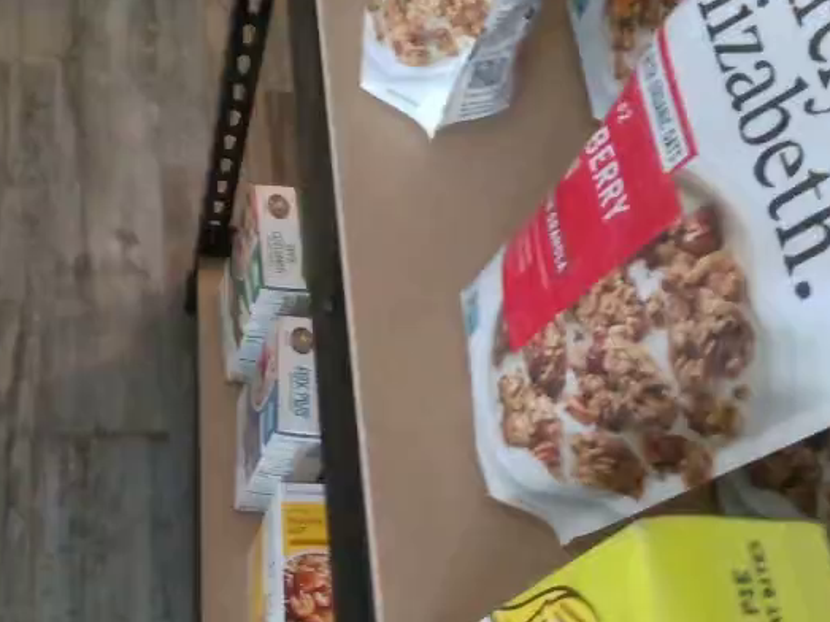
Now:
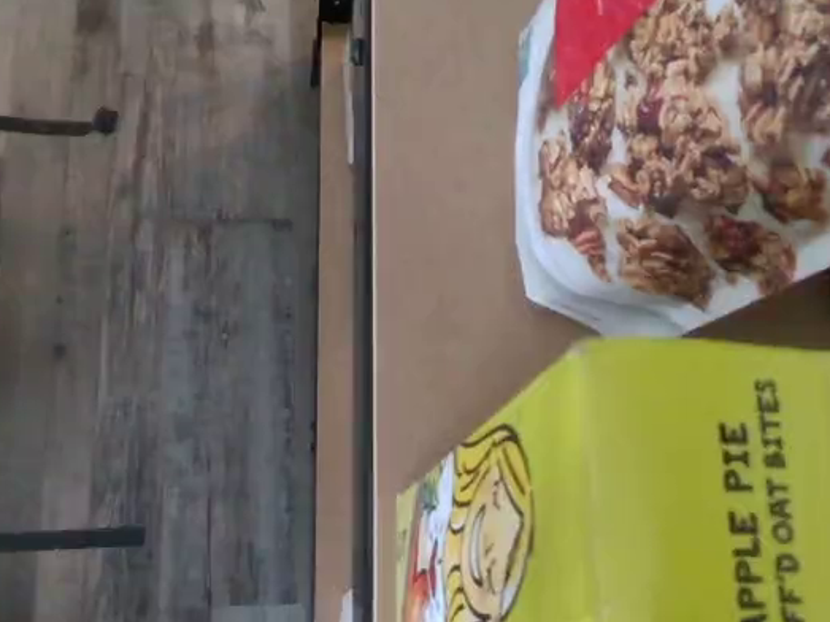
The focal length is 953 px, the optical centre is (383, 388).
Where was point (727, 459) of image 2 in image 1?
[741, 593]
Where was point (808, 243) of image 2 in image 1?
[722, 450]
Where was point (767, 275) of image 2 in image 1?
[689, 473]
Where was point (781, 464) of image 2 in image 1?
[772, 594]
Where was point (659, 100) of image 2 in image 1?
[603, 351]
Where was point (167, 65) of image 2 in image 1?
[45, 292]
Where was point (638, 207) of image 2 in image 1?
[590, 425]
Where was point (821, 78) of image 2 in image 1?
[728, 341]
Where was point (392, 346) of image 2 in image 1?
[388, 540]
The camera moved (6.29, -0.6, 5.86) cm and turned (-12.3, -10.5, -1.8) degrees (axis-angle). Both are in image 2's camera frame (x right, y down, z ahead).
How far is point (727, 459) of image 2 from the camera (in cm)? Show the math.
In image 1: (741, 593)
Lens distortion: small
Corrected for the turn = (741, 593) rotated by (12.3, 10.5, 1.8) degrees = (942, 408)
Shift in x = 942 - 727 = 215 px
Pixels from centre = 942 - 383 = 559 px
Depth = (focal length * move right - pixels from centre * move ahead) / shift = (953 * 6.29 - 559 * 5.86) / 215 = (5994.37 - 3275.74) / 215 = 2718.63 / 215 = 12.6 cm
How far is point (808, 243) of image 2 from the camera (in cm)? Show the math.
In image 1: (722, 450)
Lens distortion: small
Corrected for the turn = (722, 450) rotated by (12.3, 10.5, 1.8) degrees = (940, 255)
Shift in x = 940 - 808 = 132 px
Pixels from centre = 940 - 383 = 557 px
Depth = (focal length * move right - pixels from centre * move ahead) / shift = (953 * 6.29 - 557 * 5.86) / 132 = (5994.37 - 3264.02) / 132 = 2730.35 / 132 = 20.7 cm
